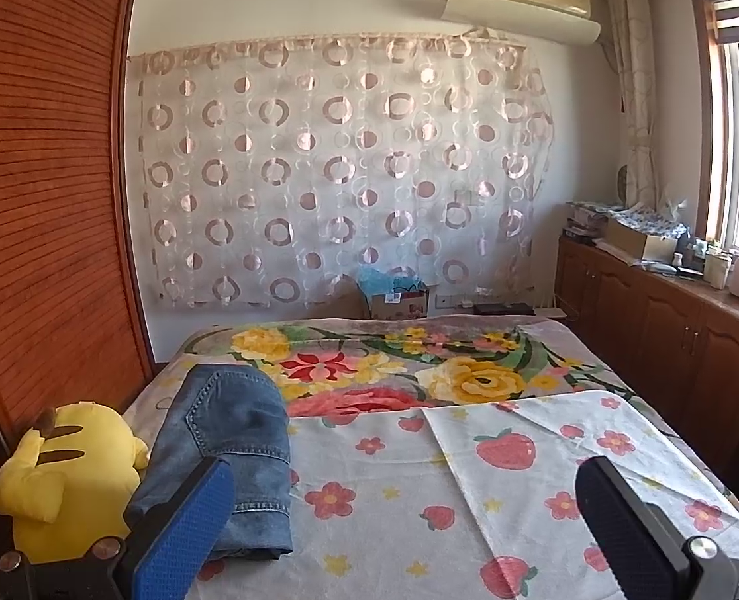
(1) Estimate how far from the lens point (233, 22) is.
Solution: 1.69m, roughly.
(2) For my depth test, please say which of the floral blanket at (468, 375) and point (255, 42) is the farther object.
Solution: I think point (255, 42).
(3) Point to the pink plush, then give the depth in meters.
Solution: I don't see any pink plush in this image.
(4) What's the range from the camera to point (665, 406)?
Solution: About 1.30m.
(5) Compute the depth of the yellow plush in camera coordinates.
Solution: I'd say 0.45m.
